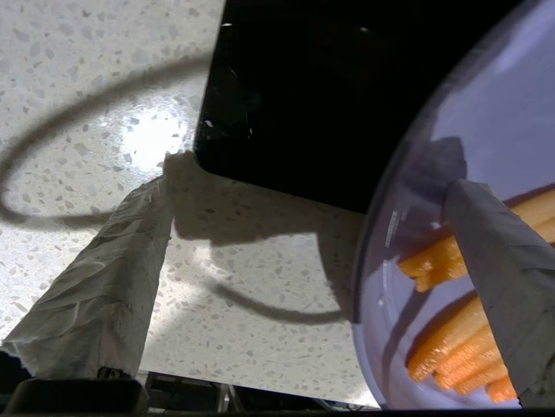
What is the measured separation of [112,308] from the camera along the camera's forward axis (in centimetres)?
7.7

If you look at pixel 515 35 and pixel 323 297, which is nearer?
pixel 515 35

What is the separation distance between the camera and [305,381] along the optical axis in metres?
0.188

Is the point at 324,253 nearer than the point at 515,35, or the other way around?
the point at 515,35

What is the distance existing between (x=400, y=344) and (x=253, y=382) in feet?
0.251

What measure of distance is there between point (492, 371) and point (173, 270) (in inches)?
5.57

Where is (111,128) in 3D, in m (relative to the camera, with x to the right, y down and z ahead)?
(-0.060, -0.029, 0.136)

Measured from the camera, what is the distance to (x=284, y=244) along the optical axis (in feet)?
0.518

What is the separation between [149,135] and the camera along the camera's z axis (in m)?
0.138

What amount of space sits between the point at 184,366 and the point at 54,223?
0.088 m

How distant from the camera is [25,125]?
0.133 m

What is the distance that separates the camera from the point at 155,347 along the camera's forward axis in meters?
0.173

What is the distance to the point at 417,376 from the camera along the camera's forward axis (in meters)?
0.158

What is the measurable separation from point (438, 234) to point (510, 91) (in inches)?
2.17

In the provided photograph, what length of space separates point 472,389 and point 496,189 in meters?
0.090

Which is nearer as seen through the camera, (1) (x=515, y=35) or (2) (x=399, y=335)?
(1) (x=515, y=35)

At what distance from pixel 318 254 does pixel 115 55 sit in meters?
0.106

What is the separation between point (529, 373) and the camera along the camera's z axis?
0.262ft

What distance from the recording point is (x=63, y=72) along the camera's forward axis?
5.03 inches

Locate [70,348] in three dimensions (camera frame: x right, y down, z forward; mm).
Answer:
(-37, 25, 67)

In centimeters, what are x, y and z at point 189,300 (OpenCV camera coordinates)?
(-3.9, 4.1, 16.5)
